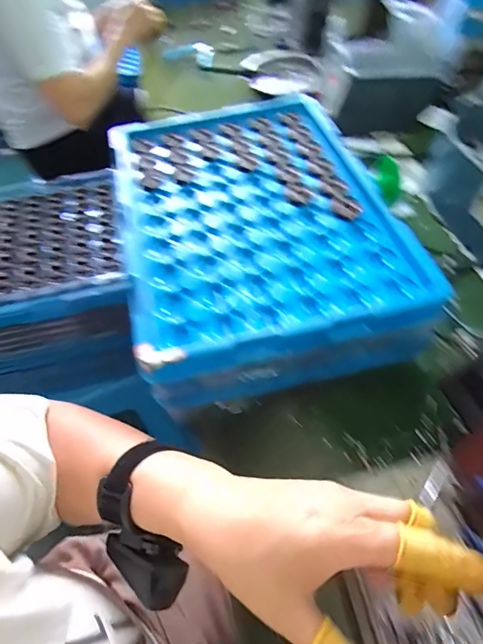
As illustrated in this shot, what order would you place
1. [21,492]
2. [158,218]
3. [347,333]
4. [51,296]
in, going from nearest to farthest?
[21,492] → [347,333] → [158,218] → [51,296]

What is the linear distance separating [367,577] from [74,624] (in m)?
0.188

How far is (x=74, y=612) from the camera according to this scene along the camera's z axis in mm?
239

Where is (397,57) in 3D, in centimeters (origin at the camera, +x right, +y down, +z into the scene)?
(25.7, -43.6, 69.0)

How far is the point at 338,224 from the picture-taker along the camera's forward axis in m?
0.438

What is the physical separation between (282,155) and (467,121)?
0.315 metres

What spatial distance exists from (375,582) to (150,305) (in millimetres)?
272

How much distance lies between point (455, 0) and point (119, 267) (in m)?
0.741

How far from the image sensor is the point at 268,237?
43.1 centimetres

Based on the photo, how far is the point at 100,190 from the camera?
2.355ft

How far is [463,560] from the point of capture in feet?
0.639

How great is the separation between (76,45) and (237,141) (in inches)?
23.38

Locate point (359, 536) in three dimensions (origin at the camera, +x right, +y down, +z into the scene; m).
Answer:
(0.057, 0.103, 0.200)

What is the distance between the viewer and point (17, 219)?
671 millimetres

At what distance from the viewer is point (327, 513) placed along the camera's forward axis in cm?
21.2

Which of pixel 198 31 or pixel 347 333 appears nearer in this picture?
pixel 347 333

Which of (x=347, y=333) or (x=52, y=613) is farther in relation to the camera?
(x=347, y=333)

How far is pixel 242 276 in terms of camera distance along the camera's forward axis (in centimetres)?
39.8

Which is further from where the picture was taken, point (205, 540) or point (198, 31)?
point (198, 31)

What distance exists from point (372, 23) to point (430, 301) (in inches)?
34.40

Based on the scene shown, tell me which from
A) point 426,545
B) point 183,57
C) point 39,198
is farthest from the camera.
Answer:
point 183,57

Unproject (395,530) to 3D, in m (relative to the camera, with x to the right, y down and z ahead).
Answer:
(0.075, 0.102, 0.203)

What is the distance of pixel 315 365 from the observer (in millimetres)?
373
